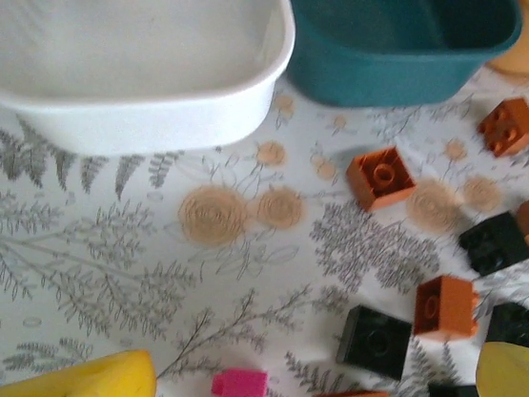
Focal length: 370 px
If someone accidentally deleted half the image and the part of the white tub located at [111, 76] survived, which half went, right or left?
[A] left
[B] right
B
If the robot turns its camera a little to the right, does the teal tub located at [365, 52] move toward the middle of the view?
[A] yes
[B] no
A
